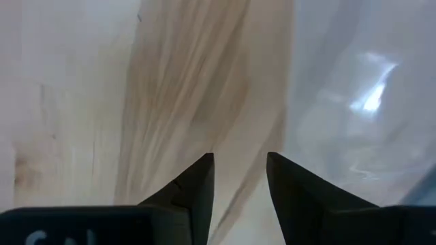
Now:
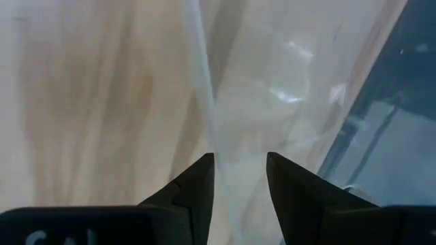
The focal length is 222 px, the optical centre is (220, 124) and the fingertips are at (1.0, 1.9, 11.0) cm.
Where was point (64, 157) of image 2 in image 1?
[148, 155]
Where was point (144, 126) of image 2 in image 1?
[228, 133]
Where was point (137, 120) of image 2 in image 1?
[224, 126]
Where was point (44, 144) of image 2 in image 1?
[134, 142]
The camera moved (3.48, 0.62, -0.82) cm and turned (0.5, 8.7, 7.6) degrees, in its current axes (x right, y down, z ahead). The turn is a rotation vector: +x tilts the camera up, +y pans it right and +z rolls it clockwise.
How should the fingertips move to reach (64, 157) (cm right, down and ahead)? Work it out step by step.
Match in image 1: (148, 155)
Lens distortion: small
Corrected for the turn = (148, 155) rotated by (-0.5, -8.7, -7.6) degrees = (114, 171)
Parallax in x = 114 - 64 = 50 px
Pixels from centre = 114 - 220 = -106 px
Depth = (focal length * move right - pixels from centre * move ahead) / parallax = (222 * 3.48 - (-106) * (-0.82)) / 50 = (772.56 - 86.92) / 50 = 685.64 / 50 = 13.7 cm
Right of the camera = (x - centre x) * depth / focal length = (64 - 220) * 13.7 / 222 = -9.6 cm
Down from the camera = (y - centre y) * depth / focal length = (157 - 124) * 13.7 / 222 = 2.0 cm
Offset = (right, down, depth) - fingertips = (-9.6, 2.0, 13.7) - (1.0, 1.9, 11.0) = (-10.6, 0.1, 2.7) cm
Is that point where the fingertips would close? no
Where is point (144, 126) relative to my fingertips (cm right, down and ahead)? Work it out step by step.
Match in image 1: (228, 133)
Lens distortion: small
Corrected for the turn = (228, 133) rotated by (-0.5, -8.7, -7.6) degrees = (196, 136)
Parallax in x = 196 - 144 = 52 px
Pixels from centre = 196 - 220 = -24 px
Depth = (focal length * move right - pixels from centre * move ahead) / parallax = (222 * 3.48 - (-24) * (-0.82)) / 52 = (772.56 - 19.68) / 52 = 752.88 / 52 = 14.5 cm
Right of the camera = (x - centre x) * depth / focal length = (144 - 220) * 14.5 / 222 = -5.0 cm
Down from the camera = (y - centre y) * depth / focal length = (126 - 124) * 14.5 / 222 = 0.1 cm
Offset = (right, down, depth) - fingertips = (-5.0, 0.1, 14.5) - (1.0, 1.9, 11.0) = (-6.0, -1.8, 3.5) cm
Is that point where the fingertips would close? no
